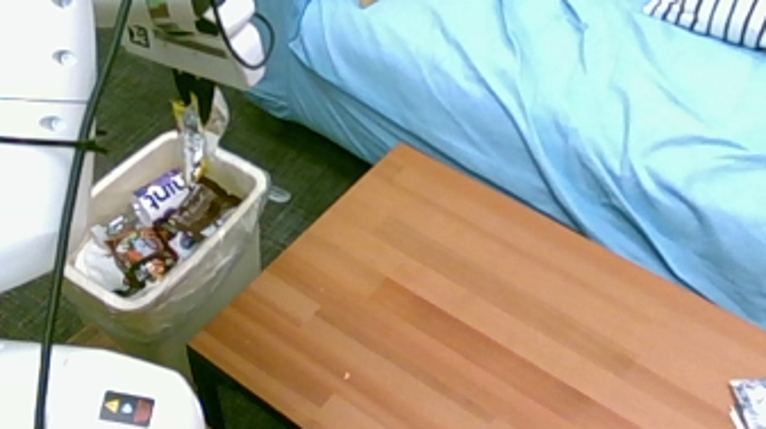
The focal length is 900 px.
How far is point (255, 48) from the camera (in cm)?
108.0
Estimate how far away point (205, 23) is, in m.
1.039
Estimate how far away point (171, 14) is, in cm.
94.3
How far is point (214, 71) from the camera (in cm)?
110.5
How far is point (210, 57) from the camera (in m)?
1.094
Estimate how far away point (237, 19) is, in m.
1.046
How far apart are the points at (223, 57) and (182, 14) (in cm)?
14.5
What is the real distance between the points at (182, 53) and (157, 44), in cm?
3.8
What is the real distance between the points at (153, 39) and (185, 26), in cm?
9.2
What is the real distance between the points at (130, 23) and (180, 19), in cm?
5.3
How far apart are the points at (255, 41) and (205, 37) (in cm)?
6.0
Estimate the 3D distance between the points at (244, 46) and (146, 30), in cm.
14.7
